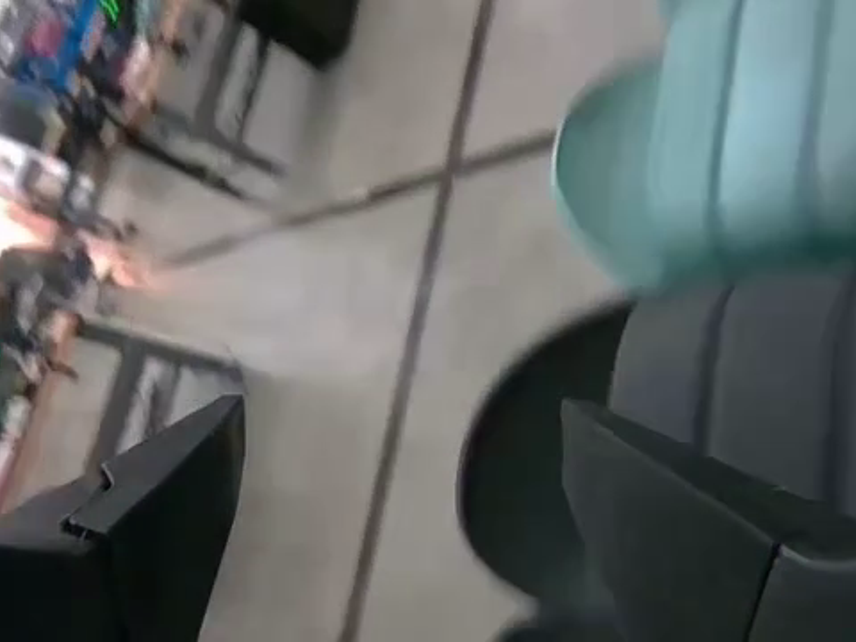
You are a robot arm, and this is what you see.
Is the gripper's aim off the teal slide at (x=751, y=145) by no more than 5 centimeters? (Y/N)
N.
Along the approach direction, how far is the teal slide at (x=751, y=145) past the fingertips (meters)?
Approx. 0.059 meters.
